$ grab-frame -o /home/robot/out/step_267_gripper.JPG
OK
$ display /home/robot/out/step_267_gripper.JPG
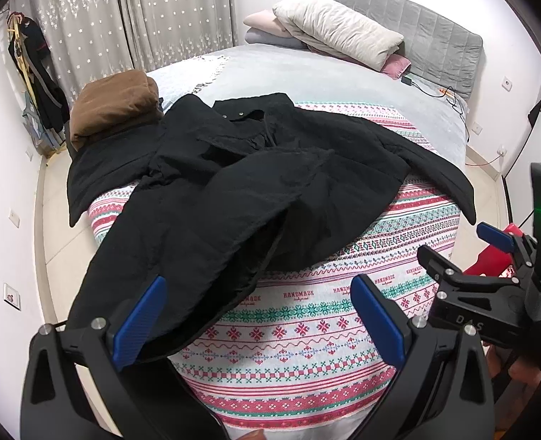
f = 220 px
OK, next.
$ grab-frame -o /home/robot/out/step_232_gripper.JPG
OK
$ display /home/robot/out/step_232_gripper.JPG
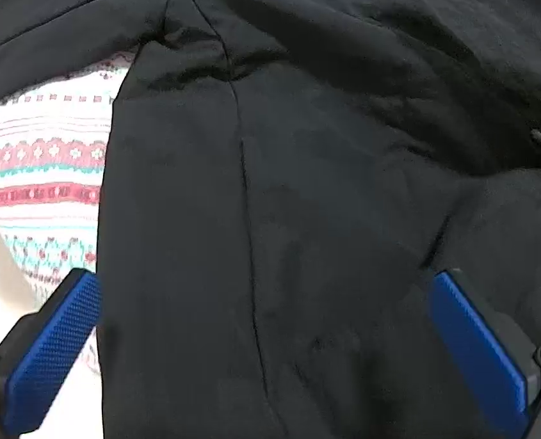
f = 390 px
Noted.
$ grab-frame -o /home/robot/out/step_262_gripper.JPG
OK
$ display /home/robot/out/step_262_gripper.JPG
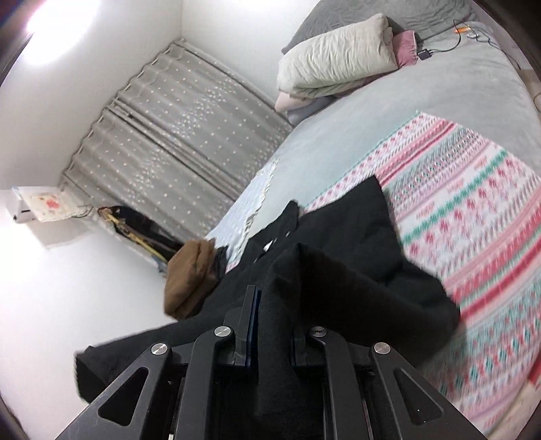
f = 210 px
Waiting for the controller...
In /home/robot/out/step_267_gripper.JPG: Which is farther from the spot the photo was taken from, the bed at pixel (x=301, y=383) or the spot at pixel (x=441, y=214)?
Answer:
the spot at pixel (x=441, y=214)
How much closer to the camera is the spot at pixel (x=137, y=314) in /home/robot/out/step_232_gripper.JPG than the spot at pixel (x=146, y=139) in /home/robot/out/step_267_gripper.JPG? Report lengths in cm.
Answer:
25.1 cm
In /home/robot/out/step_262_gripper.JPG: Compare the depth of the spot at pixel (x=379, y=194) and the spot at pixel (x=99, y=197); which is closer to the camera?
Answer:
the spot at pixel (x=379, y=194)
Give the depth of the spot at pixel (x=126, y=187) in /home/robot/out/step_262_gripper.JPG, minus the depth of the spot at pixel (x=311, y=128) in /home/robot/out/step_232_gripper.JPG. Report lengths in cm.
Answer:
193.6 cm
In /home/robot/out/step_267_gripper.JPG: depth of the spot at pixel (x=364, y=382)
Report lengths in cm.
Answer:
approximately 20.4 cm
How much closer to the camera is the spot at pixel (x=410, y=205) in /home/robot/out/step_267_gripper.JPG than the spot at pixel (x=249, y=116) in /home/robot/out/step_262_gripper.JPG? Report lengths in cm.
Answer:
212.7 cm
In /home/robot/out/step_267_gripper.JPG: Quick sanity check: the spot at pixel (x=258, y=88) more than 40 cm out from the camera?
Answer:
yep
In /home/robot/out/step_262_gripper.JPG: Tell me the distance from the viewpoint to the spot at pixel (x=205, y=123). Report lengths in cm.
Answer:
approximately 233.4 cm
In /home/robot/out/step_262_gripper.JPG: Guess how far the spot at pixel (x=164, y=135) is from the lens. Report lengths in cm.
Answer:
approximately 216.1 cm
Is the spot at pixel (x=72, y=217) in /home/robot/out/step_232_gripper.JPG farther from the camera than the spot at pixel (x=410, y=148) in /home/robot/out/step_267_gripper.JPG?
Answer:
nope
